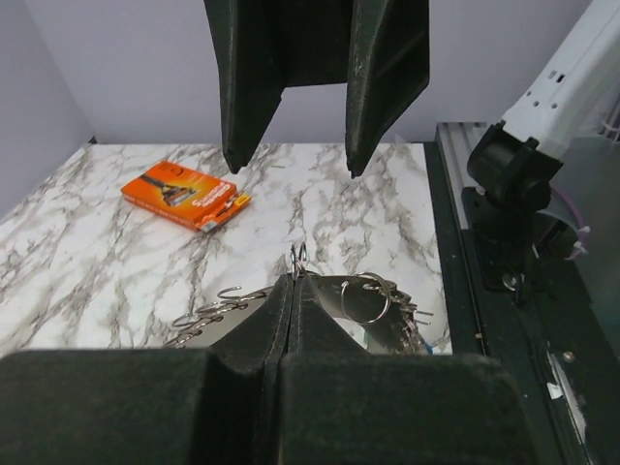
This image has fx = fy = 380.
**Question:** Please tell me the depth of the orange box located at x=184, y=196 as seen from the camera. Give it in inches.
**Answer:** 23.8 inches

**Question:** What's the straight distance from the orange box located at x=184, y=196 over to pixel x=19, y=156? Give it in inches.
**Answer:** 13.3 inches

**Question:** What's the extra depth of pixel x=202, y=24 beyond pixel x=477, y=352? Give it in inches.
**Answer:** 10.1 inches

**Question:** How much is the distance from pixel x=516, y=116 to pixel x=457, y=240? Give it in inches.
**Answer:** 7.1 inches

**Question:** Camera-to-pixel x=46, y=131 range? Give it in inches.
**Answer:** 28.5 inches

**Question:** Pixel x=19, y=156 — depth? Give it in inches.
**Answer:** 26.5 inches

